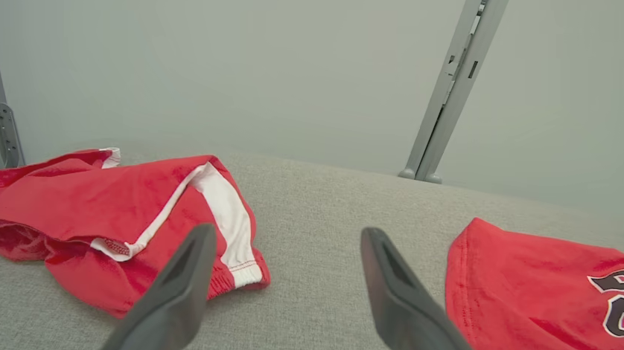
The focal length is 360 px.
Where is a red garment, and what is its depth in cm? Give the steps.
Position in the image: (93, 216)
Endpoints: (1, 254), (246, 204)
Size in the image = √((246 - 1)² + (254 - 204)²) = 250 px
Real size ≈ 19.6 cm
Depth = focal length · real size / size in the image = 360 · 19.6 / 250 = 28.2 cm
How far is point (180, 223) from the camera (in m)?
0.298
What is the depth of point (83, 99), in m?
0.830
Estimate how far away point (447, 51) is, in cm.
73.2
